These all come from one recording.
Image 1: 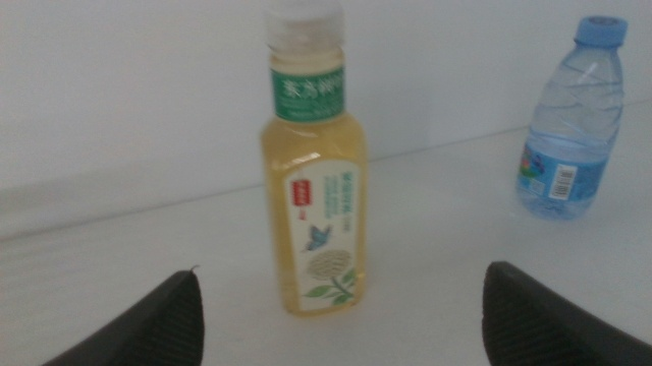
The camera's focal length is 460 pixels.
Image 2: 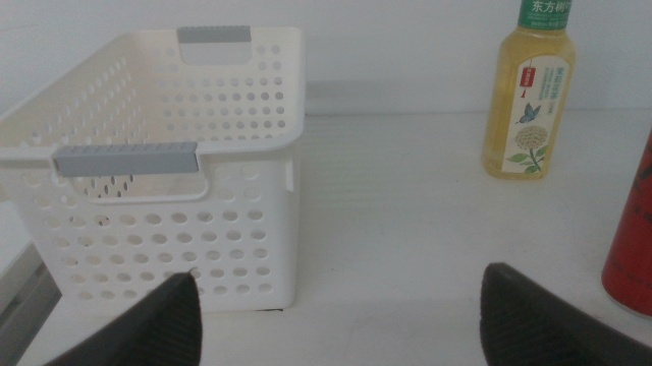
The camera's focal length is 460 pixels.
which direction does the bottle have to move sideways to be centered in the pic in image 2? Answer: Left
